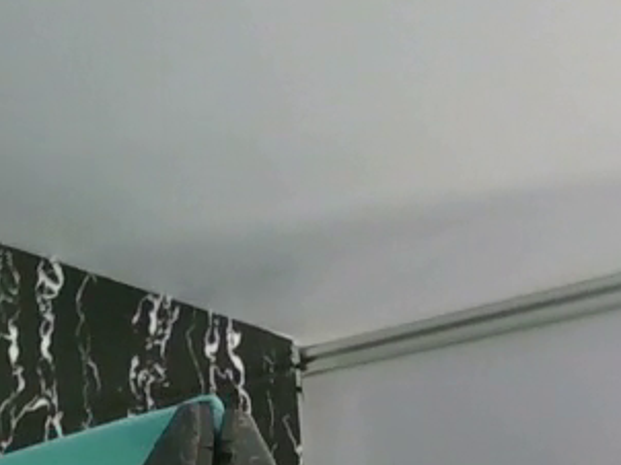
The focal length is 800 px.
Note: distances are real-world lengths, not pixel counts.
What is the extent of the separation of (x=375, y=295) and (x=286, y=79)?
0.415 m

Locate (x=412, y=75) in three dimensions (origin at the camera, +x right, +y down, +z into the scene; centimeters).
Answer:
(5.6, -8.8, 47.5)

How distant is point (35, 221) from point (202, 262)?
166mm

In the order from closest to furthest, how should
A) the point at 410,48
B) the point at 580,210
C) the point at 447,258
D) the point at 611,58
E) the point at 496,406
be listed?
the point at 410,48
the point at 611,58
the point at 580,210
the point at 447,258
the point at 496,406

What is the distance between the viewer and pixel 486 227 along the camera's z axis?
701mm

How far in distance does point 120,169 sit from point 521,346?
0.528m

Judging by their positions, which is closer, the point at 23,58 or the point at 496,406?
the point at 23,58

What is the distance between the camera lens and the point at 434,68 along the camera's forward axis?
1.547ft

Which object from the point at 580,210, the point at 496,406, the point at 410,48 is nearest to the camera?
the point at 410,48

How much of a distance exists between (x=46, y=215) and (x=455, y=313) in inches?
19.66

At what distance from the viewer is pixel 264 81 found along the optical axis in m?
0.465

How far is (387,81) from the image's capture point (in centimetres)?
47.7

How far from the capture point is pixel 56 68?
43.2cm

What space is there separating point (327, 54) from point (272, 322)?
0.508 meters

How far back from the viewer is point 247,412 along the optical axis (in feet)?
2.802

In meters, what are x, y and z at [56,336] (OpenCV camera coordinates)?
(-0.214, 0.087, 0.655)

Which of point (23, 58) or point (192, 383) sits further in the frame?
point (192, 383)

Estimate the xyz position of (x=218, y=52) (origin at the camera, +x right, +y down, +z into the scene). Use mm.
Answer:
(-49, -94, 434)

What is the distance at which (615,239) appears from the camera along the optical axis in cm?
75.7

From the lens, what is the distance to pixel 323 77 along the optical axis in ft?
1.534

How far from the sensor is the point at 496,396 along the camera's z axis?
35.10 inches

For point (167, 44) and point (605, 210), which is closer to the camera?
point (167, 44)

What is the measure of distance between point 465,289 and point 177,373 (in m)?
0.311
